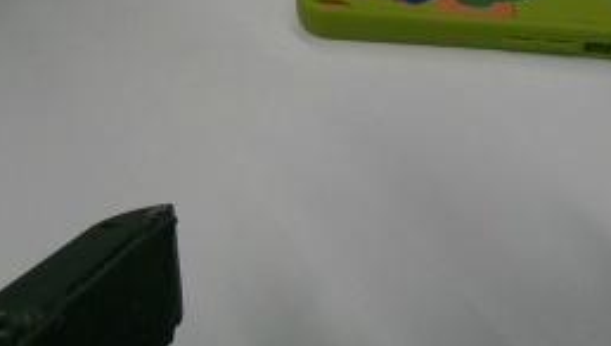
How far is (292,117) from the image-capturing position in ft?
0.613

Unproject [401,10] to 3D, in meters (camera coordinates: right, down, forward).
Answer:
(0.037, -0.062, 0.195)

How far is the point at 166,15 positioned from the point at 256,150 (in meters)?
0.094

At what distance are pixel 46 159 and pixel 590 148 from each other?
7.33 inches

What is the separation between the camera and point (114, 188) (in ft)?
0.593

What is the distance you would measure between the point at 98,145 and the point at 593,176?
168 mm

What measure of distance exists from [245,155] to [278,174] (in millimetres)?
15

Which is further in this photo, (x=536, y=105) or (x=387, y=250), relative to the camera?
(x=536, y=105)

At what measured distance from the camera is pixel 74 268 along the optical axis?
7.1 centimetres

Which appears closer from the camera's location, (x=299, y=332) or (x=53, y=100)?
(x=299, y=332)

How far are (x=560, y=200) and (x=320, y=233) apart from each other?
0.241 ft

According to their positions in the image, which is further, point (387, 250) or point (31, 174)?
point (31, 174)

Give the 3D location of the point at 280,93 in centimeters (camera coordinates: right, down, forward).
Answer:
(-0.8, -2.9, 19.5)

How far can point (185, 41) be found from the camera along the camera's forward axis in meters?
0.223

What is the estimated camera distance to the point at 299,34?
214 millimetres

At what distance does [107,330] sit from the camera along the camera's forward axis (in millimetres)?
71

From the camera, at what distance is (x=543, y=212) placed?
0.479 feet

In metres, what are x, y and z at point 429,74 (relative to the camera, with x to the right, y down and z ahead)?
(0.047, -0.037, 0.188)

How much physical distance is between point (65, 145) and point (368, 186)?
0.111m

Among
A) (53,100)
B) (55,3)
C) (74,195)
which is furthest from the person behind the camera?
(55,3)

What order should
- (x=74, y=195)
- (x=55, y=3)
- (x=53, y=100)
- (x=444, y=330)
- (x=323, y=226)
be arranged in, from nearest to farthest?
(x=444, y=330) < (x=323, y=226) < (x=74, y=195) < (x=53, y=100) < (x=55, y=3)

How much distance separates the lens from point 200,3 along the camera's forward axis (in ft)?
0.779

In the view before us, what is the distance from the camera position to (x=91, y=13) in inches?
9.66
